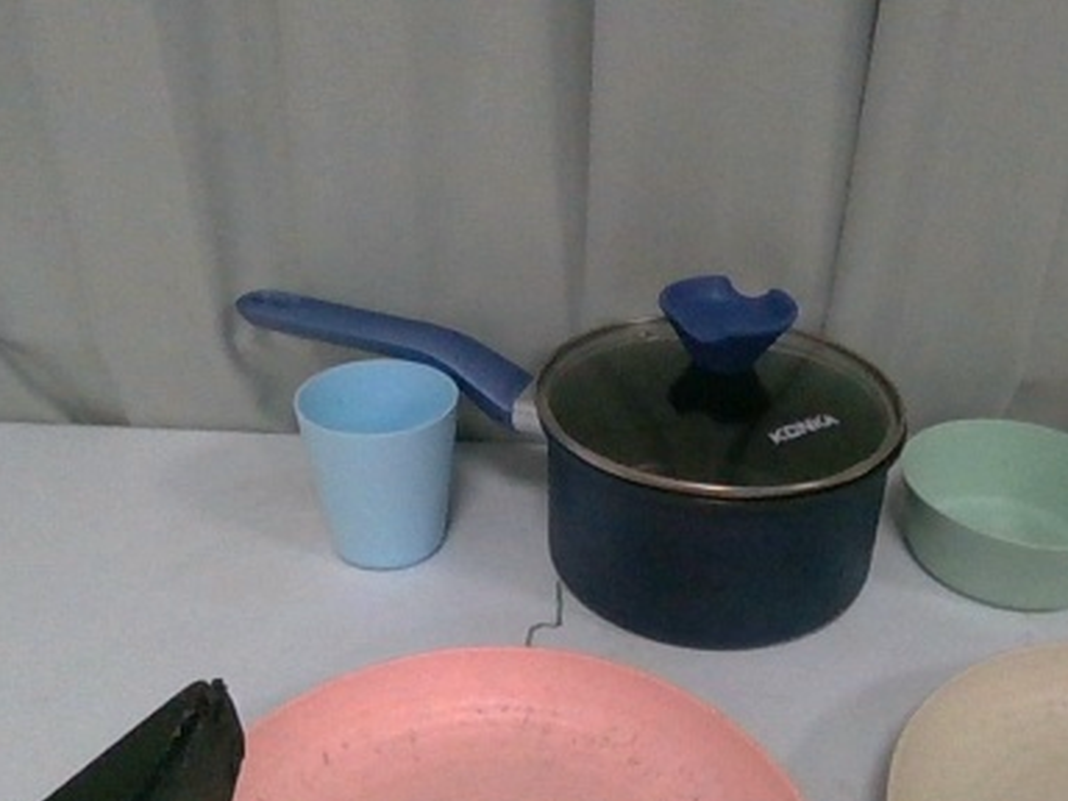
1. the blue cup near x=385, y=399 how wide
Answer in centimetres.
6.5 centimetres
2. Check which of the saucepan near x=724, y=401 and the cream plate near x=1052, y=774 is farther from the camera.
The saucepan
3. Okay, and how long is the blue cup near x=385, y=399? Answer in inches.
4.1 inches
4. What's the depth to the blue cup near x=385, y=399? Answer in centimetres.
56.2 centimetres
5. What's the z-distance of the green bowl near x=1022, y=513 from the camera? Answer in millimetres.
602 millimetres
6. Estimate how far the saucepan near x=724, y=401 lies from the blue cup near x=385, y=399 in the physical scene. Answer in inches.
6.8 inches
